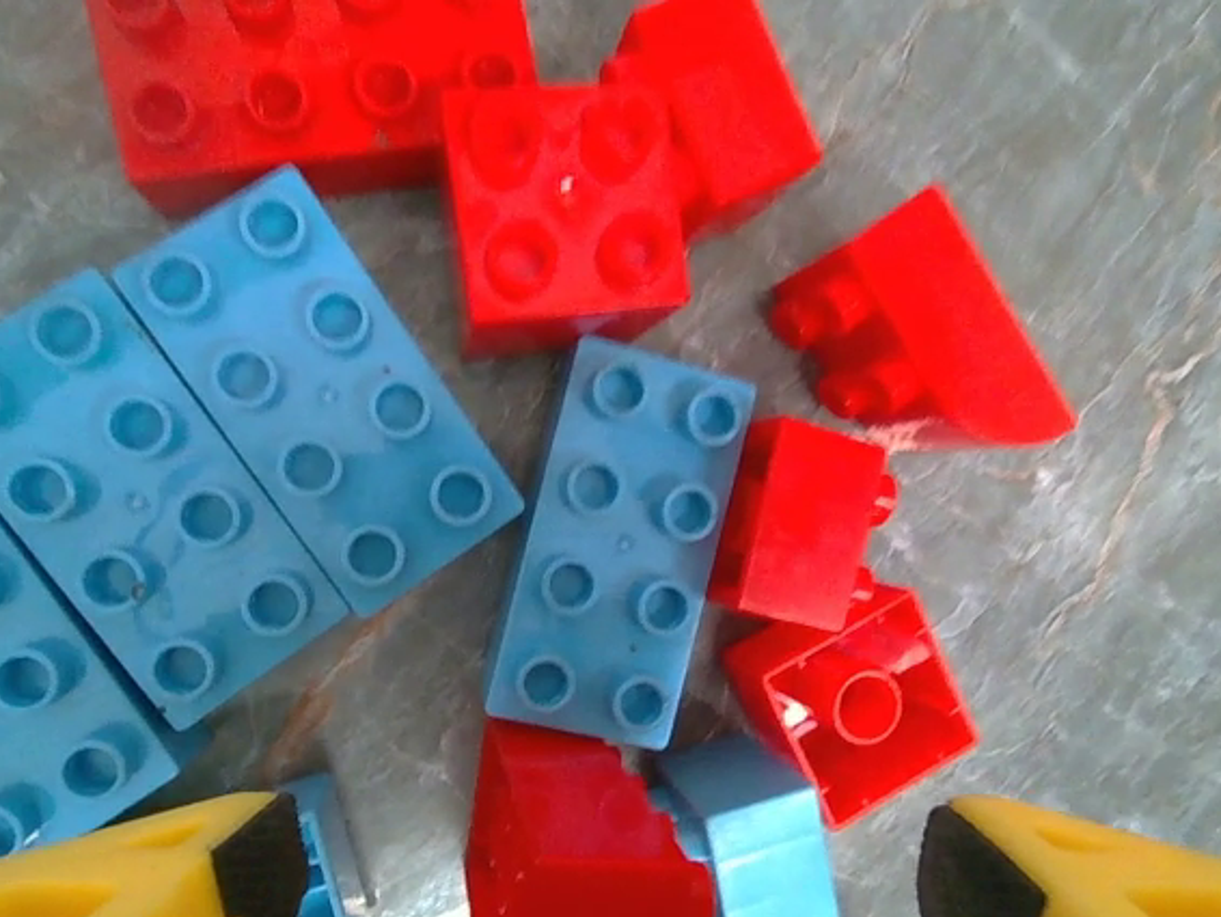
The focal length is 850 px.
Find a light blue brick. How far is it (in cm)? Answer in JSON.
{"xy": [59, 408], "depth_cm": 12.2}
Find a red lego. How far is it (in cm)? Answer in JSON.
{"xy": [917, 344], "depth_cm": 13.7}
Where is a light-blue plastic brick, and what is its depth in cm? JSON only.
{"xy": [605, 598], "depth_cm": 13.9}
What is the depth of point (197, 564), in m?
0.127
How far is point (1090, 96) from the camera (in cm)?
17.6
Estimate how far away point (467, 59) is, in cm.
13.0
